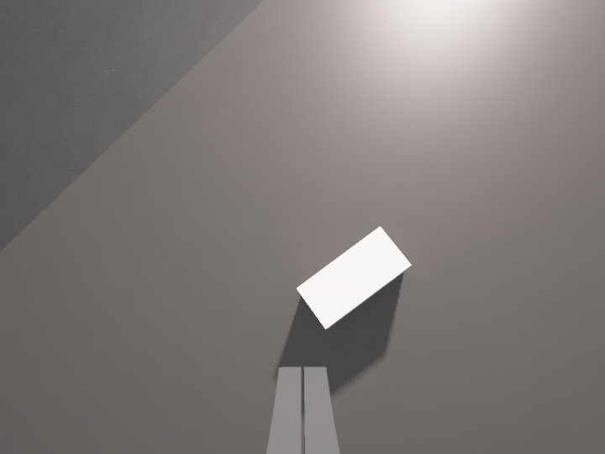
more distant of the point at (43, 47) / the point at (441, 142): The point at (43, 47).
the point at (123, 313) camera depth: 458 mm.
the block at pixel (353, 277) distance from the point at (441, 142): 190 mm.
the block at pixel (353, 277) depth from viewpoint: 389 mm.
estimated depth of the point at (245, 85): 504 mm.
